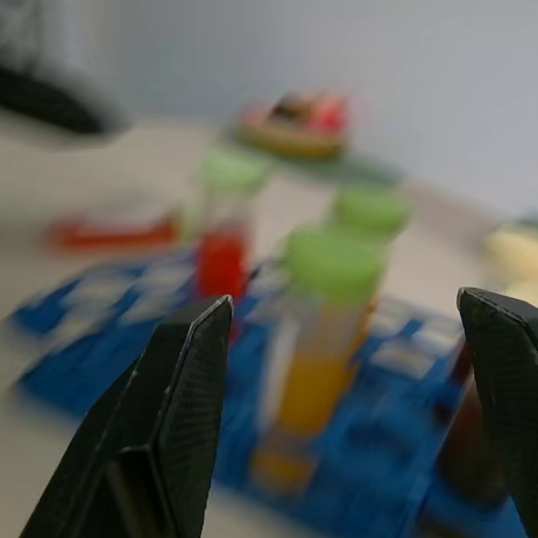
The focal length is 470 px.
how wide the green cap at pixel (326, 262) is? No need to be exact.

About 33 mm

